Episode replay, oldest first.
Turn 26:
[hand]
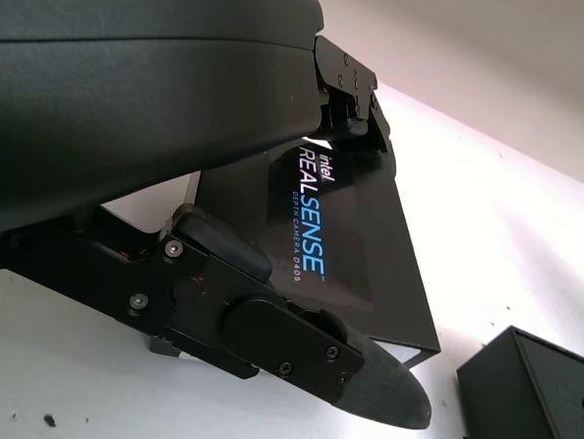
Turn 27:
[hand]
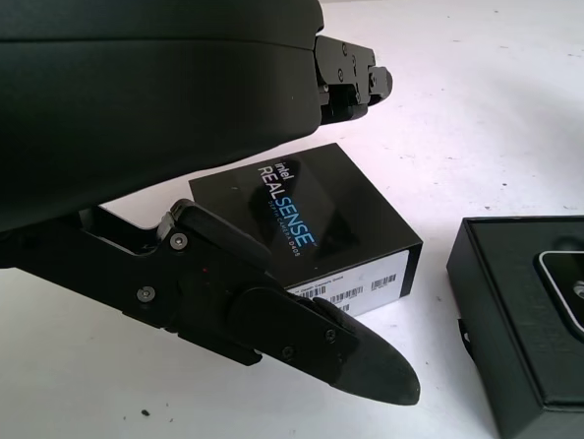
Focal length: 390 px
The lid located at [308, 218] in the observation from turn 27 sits 18 centimeters from the camera.
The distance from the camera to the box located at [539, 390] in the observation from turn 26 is 13 centimeters.
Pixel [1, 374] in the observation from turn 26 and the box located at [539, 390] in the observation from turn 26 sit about 17 centimeters from each other.
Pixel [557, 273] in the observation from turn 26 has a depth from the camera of 28 centimeters.
